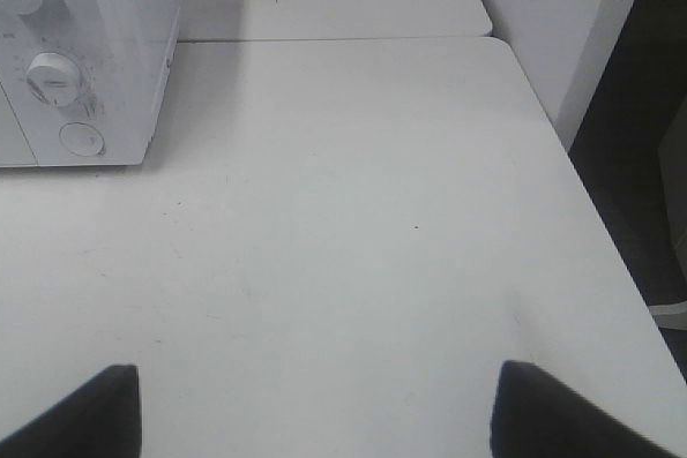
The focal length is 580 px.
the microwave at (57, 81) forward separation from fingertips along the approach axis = 0.356 m
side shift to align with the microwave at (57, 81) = 0.187 m to the left
